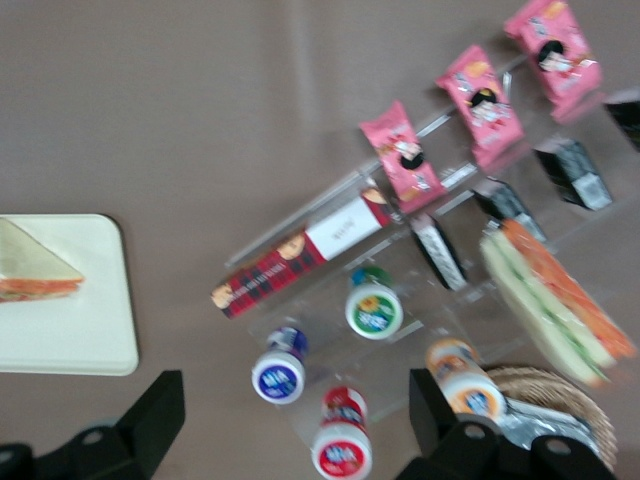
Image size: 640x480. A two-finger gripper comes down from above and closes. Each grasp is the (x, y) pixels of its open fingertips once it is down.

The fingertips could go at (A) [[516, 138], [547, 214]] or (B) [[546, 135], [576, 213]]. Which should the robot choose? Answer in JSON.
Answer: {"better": "B", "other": "slips"}

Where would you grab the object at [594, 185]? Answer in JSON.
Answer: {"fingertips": [[555, 131], [578, 212]]}

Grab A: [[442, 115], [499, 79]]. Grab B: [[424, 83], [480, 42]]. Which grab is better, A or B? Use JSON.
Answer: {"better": "A", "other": "off_balance"}

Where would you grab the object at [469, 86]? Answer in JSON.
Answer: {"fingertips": [[450, 129], [507, 95]]}

